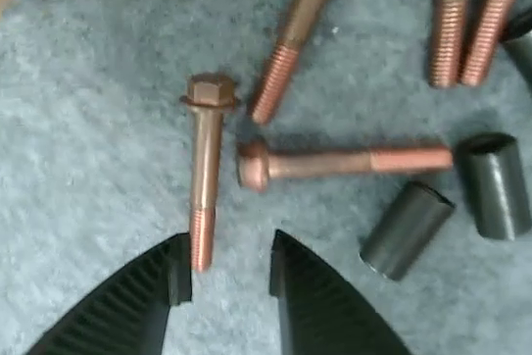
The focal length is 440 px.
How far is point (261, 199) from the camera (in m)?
0.169
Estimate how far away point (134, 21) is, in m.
0.149
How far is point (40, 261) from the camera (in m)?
0.180
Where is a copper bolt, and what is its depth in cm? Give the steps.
Pixel: (261, 166)
Endpoints: (238, 165), (451, 165)
Span in the image = 451 − 238 = 213 px
True span ≈ 7.5 cm
Depth = focal length × true span / span in the image = 440 × 7.5 / 213 = 15.5 cm
